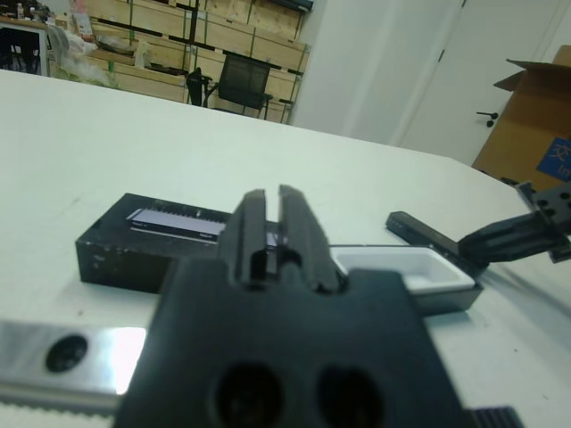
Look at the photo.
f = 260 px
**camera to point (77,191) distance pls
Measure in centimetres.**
~19.5 cm

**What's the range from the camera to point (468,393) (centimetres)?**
~12.7 cm

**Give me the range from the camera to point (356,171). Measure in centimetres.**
~44.9 cm

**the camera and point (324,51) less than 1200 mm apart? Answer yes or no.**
No

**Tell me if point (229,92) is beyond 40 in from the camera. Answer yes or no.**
Yes

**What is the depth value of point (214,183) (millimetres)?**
~268 mm

